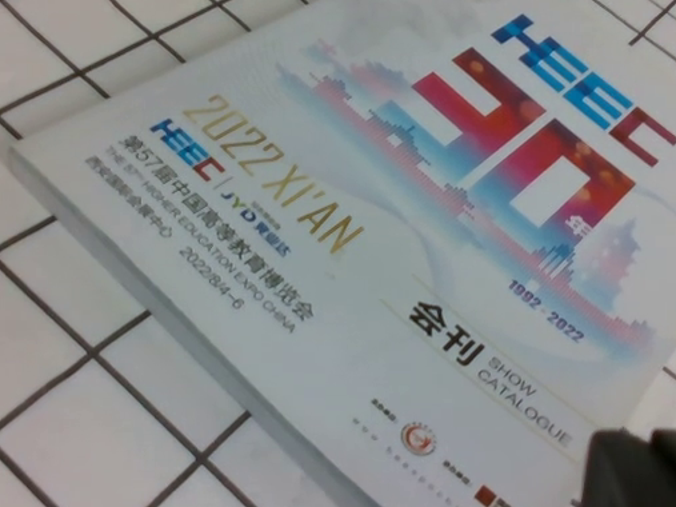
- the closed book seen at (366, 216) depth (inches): 12
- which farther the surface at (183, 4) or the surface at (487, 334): surface at (183, 4)
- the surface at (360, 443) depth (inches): 10
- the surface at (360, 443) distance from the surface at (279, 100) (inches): 6
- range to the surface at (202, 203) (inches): 11
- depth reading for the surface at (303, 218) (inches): 12
